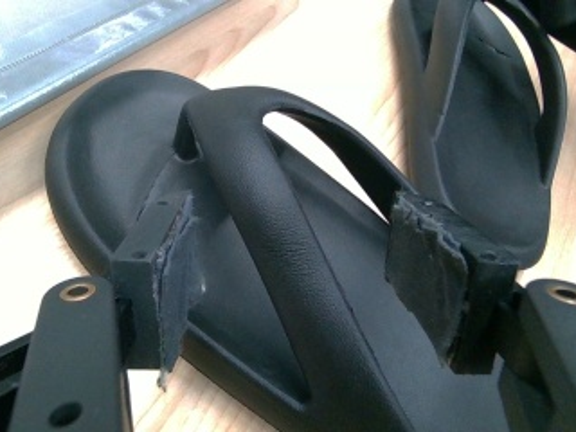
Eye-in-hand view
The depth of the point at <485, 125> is 29 centimetres.
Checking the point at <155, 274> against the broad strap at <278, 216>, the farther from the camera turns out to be the broad strap at <278, 216>.
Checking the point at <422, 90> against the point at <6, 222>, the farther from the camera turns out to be the point at <422, 90>.
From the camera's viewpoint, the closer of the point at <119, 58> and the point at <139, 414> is the point at <139, 414>.
